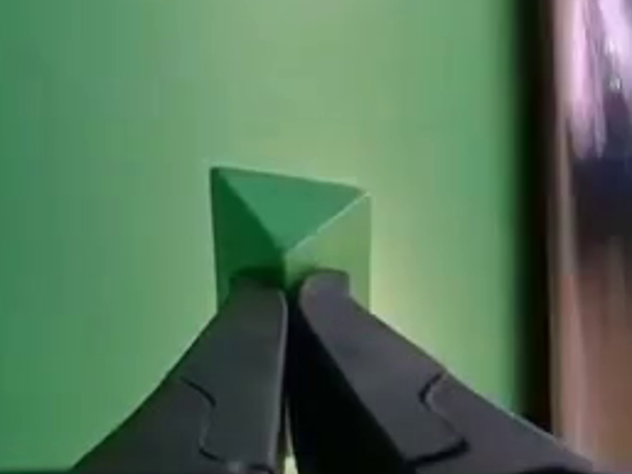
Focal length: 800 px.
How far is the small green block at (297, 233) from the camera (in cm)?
11.4
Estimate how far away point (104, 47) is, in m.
0.239
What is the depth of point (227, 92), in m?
0.276
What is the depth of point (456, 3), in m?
0.402
